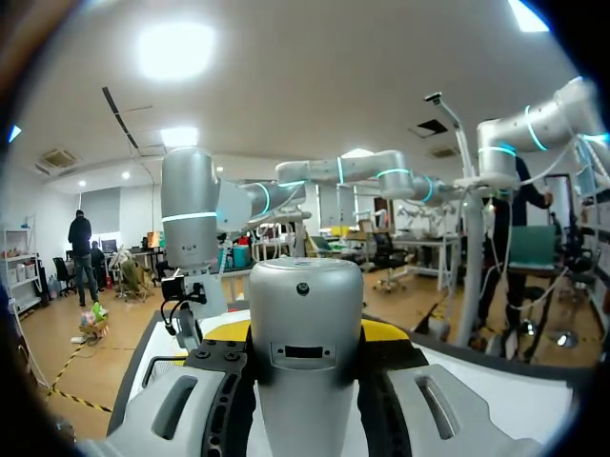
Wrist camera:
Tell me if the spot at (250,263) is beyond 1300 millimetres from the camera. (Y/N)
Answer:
Y
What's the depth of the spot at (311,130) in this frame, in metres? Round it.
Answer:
3.00 metres
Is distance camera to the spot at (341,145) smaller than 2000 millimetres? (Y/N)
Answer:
N
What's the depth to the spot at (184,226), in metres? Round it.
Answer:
0.26 metres
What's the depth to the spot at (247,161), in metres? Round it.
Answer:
3.95 metres
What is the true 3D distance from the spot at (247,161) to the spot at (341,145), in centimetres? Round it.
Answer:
199 centimetres
